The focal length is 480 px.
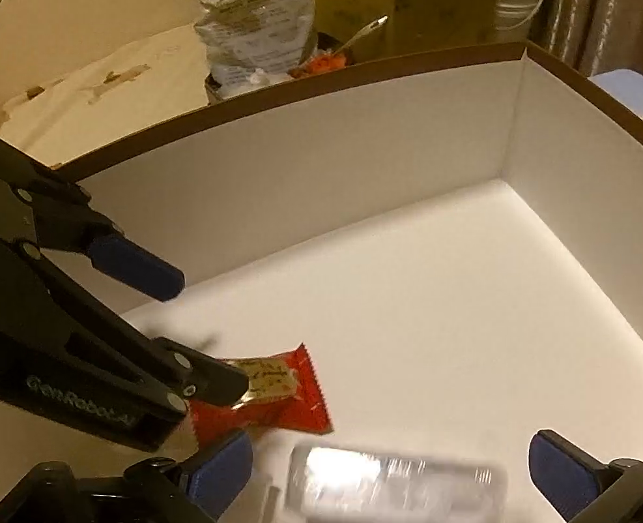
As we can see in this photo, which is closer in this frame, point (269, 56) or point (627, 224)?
point (627, 224)

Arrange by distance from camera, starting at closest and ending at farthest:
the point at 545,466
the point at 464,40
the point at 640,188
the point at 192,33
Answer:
1. the point at 545,466
2. the point at 640,188
3. the point at 464,40
4. the point at 192,33

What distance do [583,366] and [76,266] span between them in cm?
28.8

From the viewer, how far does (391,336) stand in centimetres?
26.5

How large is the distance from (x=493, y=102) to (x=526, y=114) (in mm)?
24

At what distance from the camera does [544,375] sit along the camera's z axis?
0.779 ft

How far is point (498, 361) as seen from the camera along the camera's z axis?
24.6 centimetres

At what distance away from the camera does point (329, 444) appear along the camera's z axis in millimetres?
227

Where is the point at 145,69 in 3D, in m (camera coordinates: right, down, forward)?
(-0.487, -0.525, 1.196)

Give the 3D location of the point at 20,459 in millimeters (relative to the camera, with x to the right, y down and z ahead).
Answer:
(-183, 107, 231)

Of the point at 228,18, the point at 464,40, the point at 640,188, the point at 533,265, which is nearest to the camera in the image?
the point at 640,188

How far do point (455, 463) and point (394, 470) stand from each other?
0.023 metres

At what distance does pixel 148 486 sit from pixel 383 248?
0.243 metres

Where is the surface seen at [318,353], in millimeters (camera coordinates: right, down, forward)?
(-2, 50, 262)

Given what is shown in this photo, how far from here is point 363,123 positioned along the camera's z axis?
27.3cm

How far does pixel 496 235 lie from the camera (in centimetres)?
30.7

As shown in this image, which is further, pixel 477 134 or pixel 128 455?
pixel 477 134

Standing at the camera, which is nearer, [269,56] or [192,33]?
[269,56]

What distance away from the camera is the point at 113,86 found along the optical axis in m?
1.162

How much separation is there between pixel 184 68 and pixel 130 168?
106.5 cm

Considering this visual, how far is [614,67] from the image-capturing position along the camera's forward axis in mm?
1181

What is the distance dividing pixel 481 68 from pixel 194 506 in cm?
27.9

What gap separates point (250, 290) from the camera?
296 millimetres
